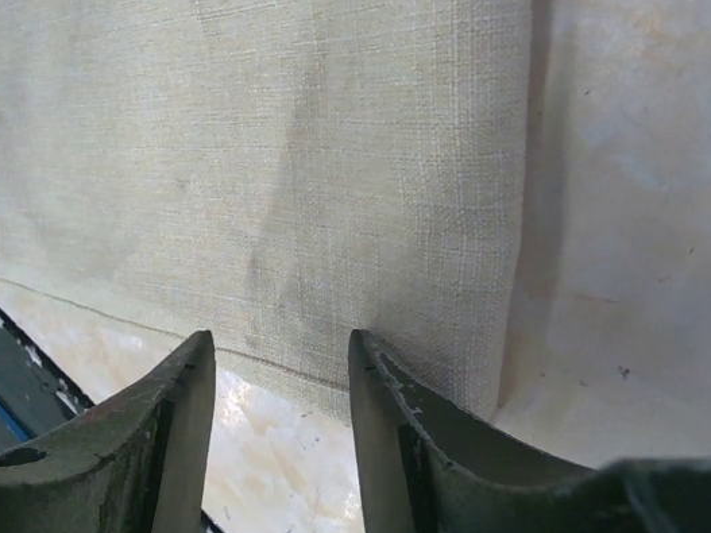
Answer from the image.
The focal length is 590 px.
### Please report the distance between the fingertips and the cloth at [231, 103].
1: 28 mm
2: 66 mm
3: 43 mm
4: 19 mm
2

